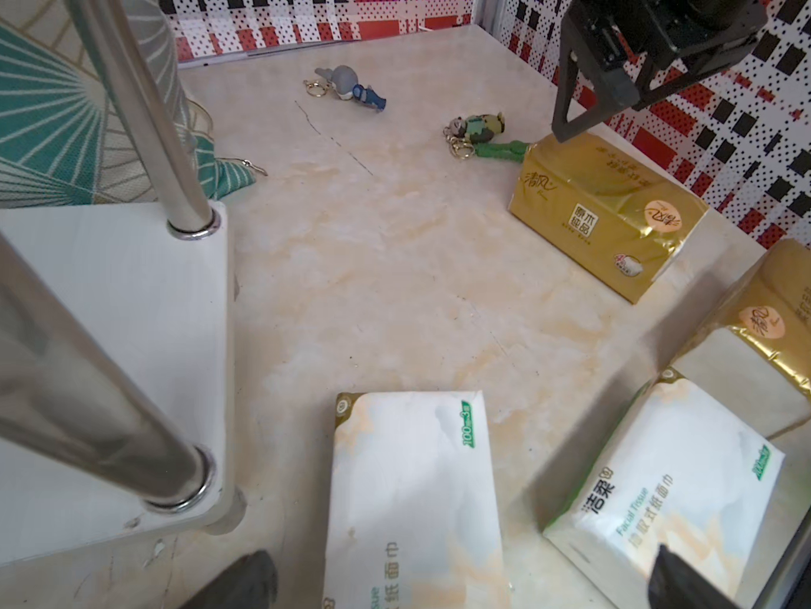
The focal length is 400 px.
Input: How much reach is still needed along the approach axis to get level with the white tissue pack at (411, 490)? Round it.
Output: About 9 centimeters.
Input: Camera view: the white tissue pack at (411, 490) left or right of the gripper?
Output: Left.
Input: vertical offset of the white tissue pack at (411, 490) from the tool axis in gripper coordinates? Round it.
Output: Down by 6 centimeters.
